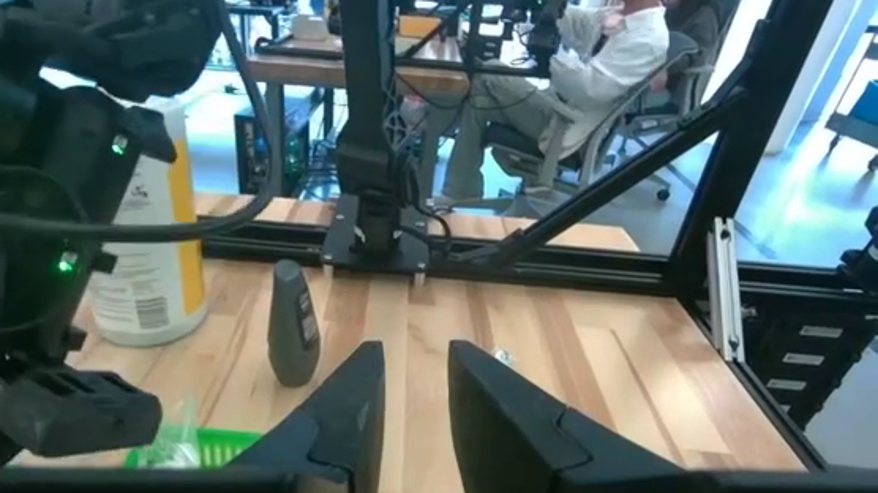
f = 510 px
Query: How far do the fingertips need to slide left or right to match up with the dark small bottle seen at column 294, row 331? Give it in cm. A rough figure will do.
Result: Maybe 8 centimeters to the left.
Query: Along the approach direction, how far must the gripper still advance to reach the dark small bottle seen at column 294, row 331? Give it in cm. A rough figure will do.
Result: 27 centimeters along the approach axis.
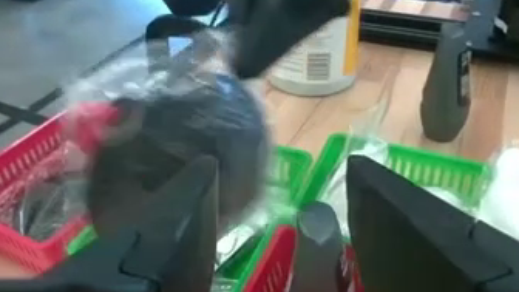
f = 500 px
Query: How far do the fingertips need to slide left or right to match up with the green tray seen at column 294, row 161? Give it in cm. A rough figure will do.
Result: Maybe 3 centimeters to the right.
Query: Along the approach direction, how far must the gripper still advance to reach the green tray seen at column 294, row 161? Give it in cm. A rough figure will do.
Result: 24 centimeters along the approach axis.
